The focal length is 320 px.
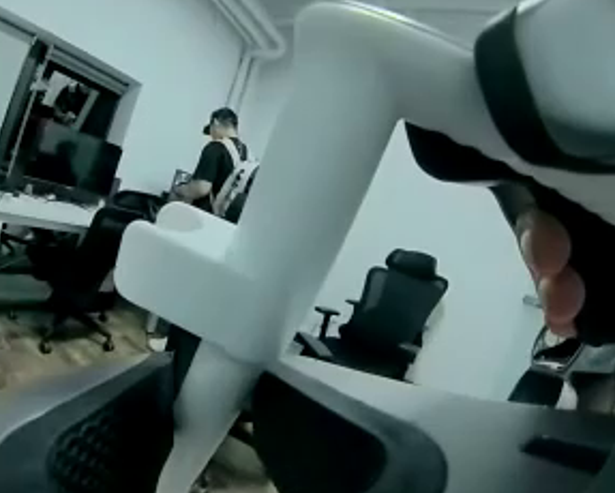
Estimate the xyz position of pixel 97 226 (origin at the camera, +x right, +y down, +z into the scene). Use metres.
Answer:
(-0.943, -0.071, 1.263)

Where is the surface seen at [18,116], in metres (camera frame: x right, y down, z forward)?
(-1.884, -0.829, 1.473)

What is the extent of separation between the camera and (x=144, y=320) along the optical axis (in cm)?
232.8

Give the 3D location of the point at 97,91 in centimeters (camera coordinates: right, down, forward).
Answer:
(-162.4, -122.3, 200.1)

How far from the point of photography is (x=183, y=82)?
100.47 inches

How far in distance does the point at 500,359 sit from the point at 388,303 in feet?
3.739

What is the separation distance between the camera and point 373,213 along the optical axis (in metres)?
2.996

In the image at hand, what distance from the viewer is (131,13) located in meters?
1.829

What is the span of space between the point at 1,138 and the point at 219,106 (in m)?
2.157

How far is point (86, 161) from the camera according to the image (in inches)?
66.67

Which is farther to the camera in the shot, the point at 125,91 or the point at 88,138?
the point at 125,91

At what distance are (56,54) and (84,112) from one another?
0.522m

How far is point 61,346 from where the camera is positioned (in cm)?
150.1

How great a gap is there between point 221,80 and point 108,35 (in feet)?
4.605

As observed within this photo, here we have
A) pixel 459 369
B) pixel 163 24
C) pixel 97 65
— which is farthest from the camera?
pixel 459 369

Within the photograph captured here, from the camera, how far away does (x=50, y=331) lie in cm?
143.7

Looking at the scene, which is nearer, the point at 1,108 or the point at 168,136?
the point at 1,108

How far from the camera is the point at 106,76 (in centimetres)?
196.1

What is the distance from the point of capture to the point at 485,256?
104.78 inches

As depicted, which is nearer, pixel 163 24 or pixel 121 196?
pixel 121 196

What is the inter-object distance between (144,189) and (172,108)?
793mm

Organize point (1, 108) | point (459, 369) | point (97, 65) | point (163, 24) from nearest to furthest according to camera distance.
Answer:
point (1, 108) → point (97, 65) → point (163, 24) → point (459, 369)

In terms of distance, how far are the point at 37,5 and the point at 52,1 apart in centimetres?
11.6
